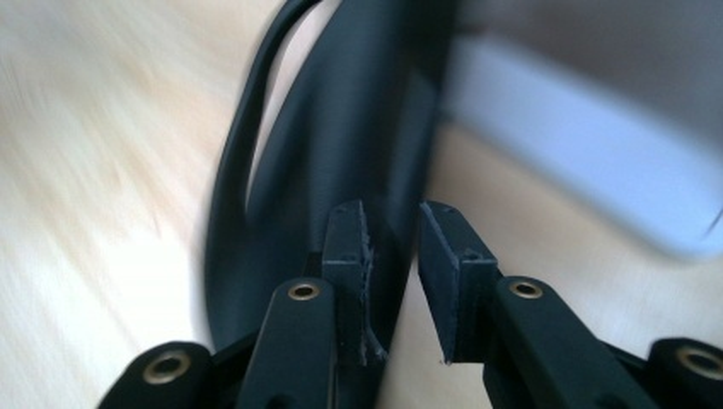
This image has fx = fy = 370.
does the camera sit more than 0.44 m from point 106,276
(yes/no)
No.
Is point 444,314 at less than 0.05 m from the camera? (yes/no)
No.
At what distance from the camera does point 527,234 appear (meters)? Digits only.
0.191
Give me the direct distance from point 539,319 to point 425,358. Answer in meters. Digits only.
0.121
